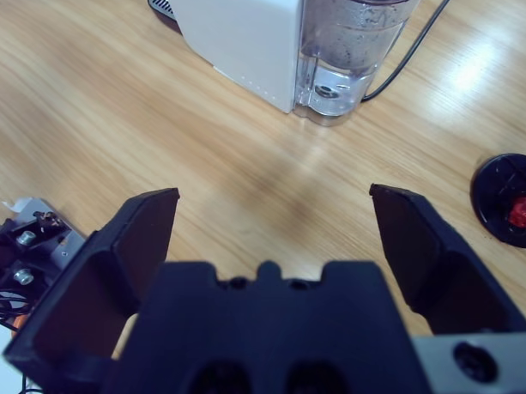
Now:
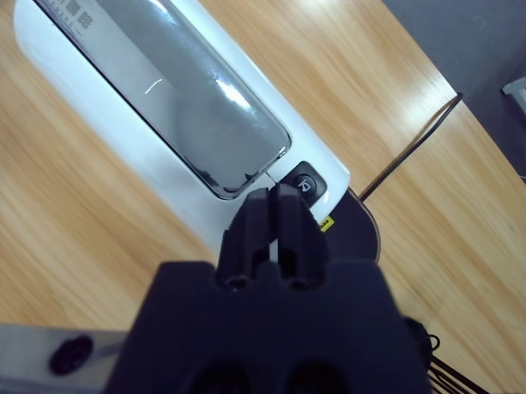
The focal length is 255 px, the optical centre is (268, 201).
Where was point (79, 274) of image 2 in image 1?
[150, 164]
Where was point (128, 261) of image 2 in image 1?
[193, 145]
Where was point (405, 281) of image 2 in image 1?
[500, 119]
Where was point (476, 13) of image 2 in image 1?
out of view
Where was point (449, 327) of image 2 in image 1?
out of view
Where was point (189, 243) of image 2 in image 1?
[247, 119]
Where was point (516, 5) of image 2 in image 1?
out of view
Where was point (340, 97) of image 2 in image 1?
out of view
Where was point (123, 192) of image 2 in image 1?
[180, 87]
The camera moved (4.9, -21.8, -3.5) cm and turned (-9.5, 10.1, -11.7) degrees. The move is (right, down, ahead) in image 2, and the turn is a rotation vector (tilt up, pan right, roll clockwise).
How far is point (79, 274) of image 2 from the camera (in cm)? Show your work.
In image 1: (150, 164)
Lens distortion: small
With the camera's turn undone = (150, 164) rotated by (9.5, -10.1, 11.7) degrees = (99, 81)
Shift in y = 81 - 274 = -193 px
Pixels from centre = 81 - 201 = -120 px
Depth = (focal length * move down - pixels from centre * move ahead) / shift = (255 * (-21.8) - (-120) * (-3.5)) / (-193) = (-5559 - 420) / (-193) = -5979 / (-193) = 31.0 cm
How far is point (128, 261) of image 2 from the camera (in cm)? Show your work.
In image 1: (193, 145)
Lens distortion: small
With the camera's turn undone = (193, 145) rotated by (9.5, -10.1, 11.7) degrees = (155, 72)
Shift in y = 72 - 261 = -189 px
Pixels from centre = 72 - 201 = -129 px
Depth = (focal length * move down - pixels from centre * move ahead) / shift = (255 * (-21.8) - (-129) * (-3.5)) / (-189) = (-5559 - 451.5) / (-189) = -6010.5 / (-189) = 31.8 cm
